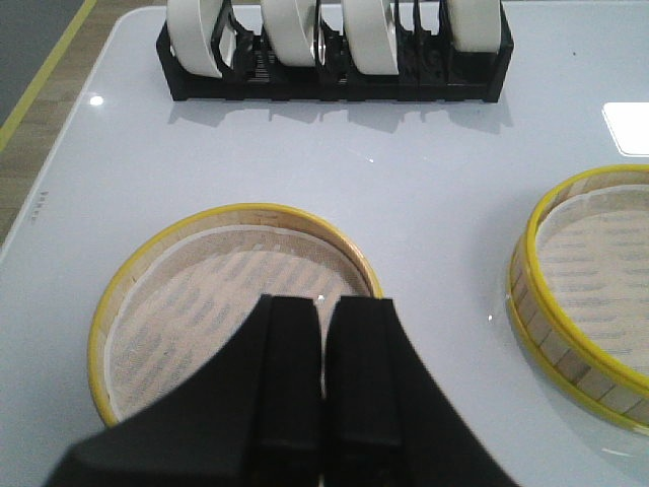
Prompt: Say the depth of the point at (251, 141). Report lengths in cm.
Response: It's roughly 57.5cm from the lens.

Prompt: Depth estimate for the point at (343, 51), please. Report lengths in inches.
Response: It's roughly 25.0in from the lens.

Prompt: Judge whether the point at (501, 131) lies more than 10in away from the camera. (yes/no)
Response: yes

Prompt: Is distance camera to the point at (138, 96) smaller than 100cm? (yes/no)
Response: yes

